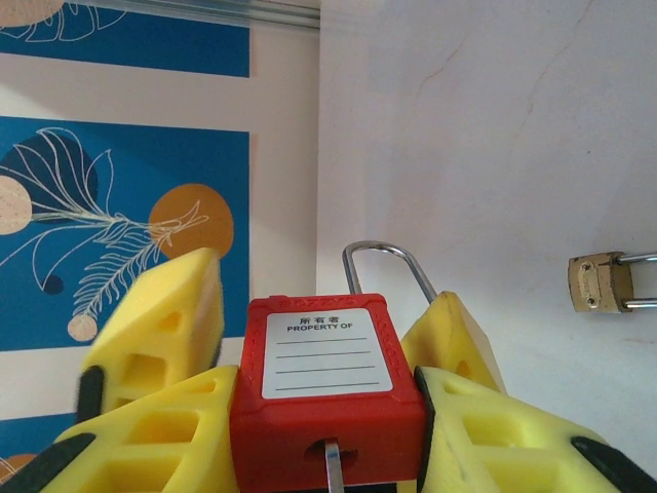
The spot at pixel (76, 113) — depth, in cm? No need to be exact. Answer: It's about 72 cm away.
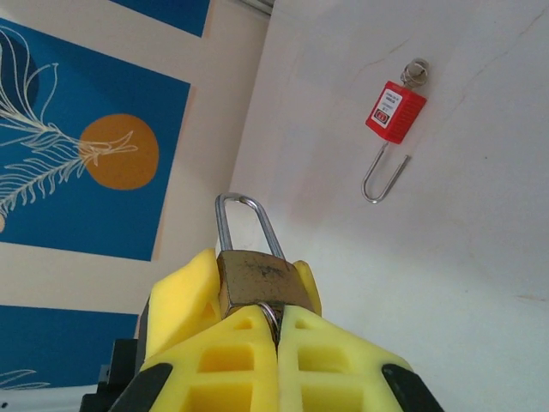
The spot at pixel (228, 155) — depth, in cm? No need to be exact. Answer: It's about 80 cm away.
